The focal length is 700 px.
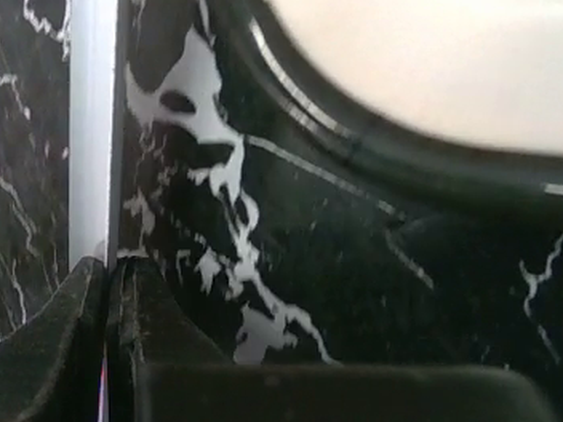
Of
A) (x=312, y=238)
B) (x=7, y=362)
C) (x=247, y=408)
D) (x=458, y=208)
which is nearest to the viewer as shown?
(x=247, y=408)

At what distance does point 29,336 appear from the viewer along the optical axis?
0.093 m

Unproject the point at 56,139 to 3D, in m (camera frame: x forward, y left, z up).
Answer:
(0.166, 0.056, 0.018)

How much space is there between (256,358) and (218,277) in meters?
0.018

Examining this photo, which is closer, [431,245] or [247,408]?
[247,408]

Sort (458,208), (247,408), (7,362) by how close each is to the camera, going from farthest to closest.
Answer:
(458,208) > (7,362) > (247,408)

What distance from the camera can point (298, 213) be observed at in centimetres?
12.6

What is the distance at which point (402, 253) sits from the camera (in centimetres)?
11.6

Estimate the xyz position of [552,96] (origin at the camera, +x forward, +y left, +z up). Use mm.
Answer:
(86, -30, 13)

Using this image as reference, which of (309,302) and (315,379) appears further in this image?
(309,302)

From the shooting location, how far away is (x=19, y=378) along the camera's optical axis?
78 millimetres

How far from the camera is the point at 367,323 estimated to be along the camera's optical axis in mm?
123

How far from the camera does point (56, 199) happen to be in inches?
6.79

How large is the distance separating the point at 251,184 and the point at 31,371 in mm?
62

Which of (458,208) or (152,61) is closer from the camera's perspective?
(458,208)

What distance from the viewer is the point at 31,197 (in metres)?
0.180

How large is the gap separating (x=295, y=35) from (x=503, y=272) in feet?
0.148

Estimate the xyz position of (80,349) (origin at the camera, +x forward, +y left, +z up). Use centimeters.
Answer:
(10.0, 3.0, -2.1)

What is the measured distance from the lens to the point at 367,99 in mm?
95

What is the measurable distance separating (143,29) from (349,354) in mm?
75

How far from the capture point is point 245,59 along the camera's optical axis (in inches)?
4.78

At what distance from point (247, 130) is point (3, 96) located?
8.4 cm

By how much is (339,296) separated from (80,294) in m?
0.045
